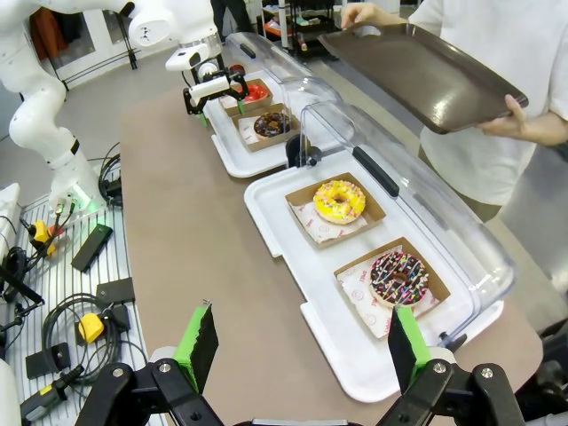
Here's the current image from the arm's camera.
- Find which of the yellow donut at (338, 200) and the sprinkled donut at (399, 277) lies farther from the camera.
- Of the two, the yellow donut at (338, 200) and the sprinkled donut at (399, 277), the farther is the yellow donut.
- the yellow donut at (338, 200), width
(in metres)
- The physical width of the yellow donut at (338, 200) comes out to 0.091 meters.
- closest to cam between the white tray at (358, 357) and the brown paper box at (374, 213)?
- Of the two, the white tray at (358, 357) and the brown paper box at (374, 213), the one nearest the camera is the white tray.
